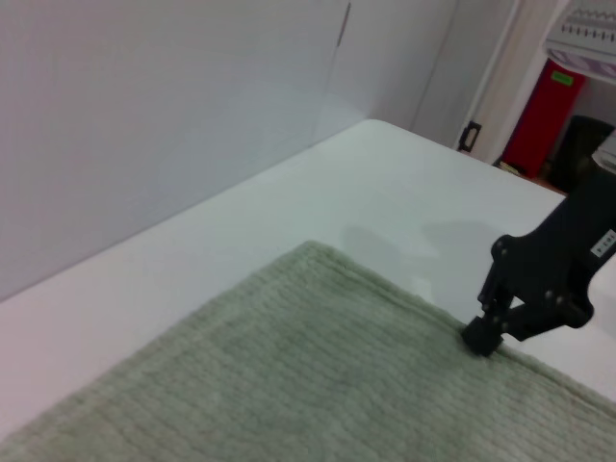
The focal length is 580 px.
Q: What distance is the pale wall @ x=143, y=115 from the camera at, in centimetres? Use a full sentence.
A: The distance between the lens and the pale wall @ x=143, y=115 is 37.9cm.
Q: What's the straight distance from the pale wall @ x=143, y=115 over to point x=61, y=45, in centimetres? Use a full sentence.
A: Measured point to point, the pale wall @ x=143, y=115 and point x=61, y=45 are 8.6cm apart.
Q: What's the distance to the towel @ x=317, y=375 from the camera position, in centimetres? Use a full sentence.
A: From the look of it, the towel @ x=317, y=375 is 35.6cm from the camera.
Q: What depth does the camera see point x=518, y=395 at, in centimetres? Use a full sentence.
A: The range from the camera to point x=518, y=395 is 38.2cm.
